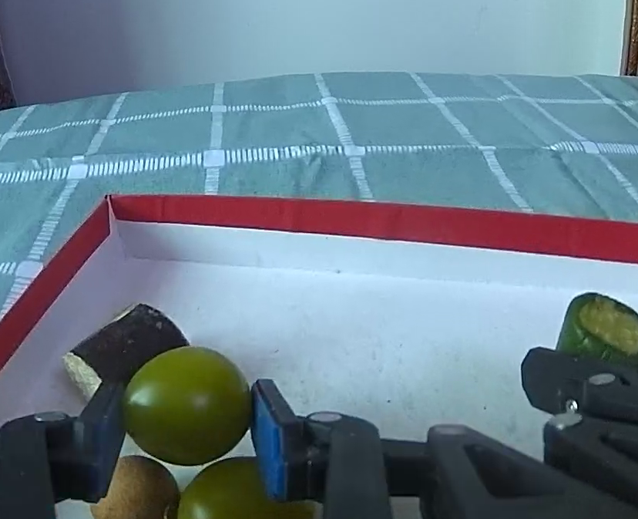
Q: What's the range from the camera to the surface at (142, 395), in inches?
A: Roughly 5.3 inches.
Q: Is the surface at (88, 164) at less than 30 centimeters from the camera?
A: No
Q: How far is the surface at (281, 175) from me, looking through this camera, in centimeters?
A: Around 34.5 centimeters.
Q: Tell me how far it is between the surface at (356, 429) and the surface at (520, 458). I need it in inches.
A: 1.2 inches or so.
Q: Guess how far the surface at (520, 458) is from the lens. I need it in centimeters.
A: Depth: 8.9 centimeters.
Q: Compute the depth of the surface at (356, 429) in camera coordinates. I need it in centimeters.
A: Maybe 10.1 centimeters.
